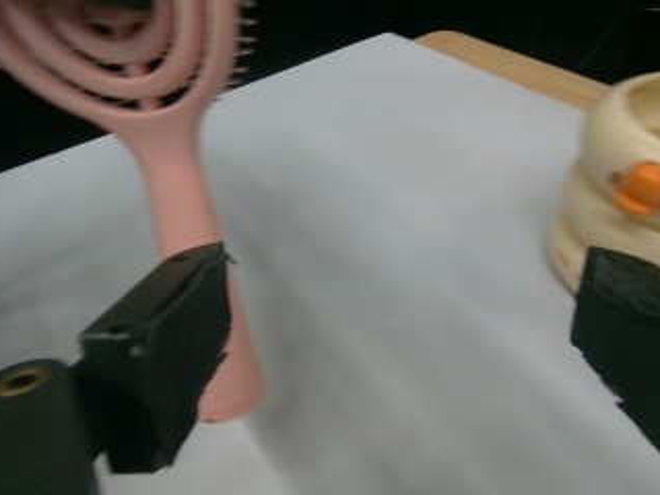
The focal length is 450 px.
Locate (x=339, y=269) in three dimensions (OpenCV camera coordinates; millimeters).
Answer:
(6, 13, 272)

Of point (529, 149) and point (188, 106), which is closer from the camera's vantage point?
point (188, 106)

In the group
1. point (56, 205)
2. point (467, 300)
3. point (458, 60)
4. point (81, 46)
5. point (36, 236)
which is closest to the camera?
point (81, 46)

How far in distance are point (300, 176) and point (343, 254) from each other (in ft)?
0.296

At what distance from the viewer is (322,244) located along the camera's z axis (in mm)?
288

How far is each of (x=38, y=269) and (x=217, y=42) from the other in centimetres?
25.0

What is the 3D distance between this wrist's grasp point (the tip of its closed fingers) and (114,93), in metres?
0.093

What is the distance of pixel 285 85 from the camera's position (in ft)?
1.484

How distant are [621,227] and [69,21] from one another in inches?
8.41

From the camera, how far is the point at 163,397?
6.8 cm

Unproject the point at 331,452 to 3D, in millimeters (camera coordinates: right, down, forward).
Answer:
(1, 90, 196)

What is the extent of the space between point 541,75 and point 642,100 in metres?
0.287

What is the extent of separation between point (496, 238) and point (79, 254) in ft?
0.892

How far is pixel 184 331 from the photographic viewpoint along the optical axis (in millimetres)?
73

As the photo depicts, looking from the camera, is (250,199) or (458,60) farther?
(458,60)

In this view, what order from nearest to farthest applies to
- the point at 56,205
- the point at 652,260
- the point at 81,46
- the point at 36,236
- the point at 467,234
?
the point at 81,46, the point at 652,260, the point at 467,234, the point at 36,236, the point at 56,205

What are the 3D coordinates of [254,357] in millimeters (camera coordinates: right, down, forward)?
(-28, 41, 170)

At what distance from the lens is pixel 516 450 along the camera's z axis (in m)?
0.187

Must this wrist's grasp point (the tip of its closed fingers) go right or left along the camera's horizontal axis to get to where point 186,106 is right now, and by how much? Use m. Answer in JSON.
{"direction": "left", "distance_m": 0.057}

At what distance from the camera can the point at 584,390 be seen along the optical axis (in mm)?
201

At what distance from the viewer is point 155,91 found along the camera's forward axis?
0.130 m

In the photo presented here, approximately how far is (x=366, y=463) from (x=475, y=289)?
0.112m

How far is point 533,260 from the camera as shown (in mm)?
260

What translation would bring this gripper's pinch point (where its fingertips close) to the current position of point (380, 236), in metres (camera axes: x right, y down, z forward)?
(0.017, -0.014, 0.176)

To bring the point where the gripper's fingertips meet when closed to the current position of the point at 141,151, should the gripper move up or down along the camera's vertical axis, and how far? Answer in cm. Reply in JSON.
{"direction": "up", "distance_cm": 3.6}

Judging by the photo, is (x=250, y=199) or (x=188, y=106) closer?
(x=188, y=106)

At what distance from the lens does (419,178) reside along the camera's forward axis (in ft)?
1.069
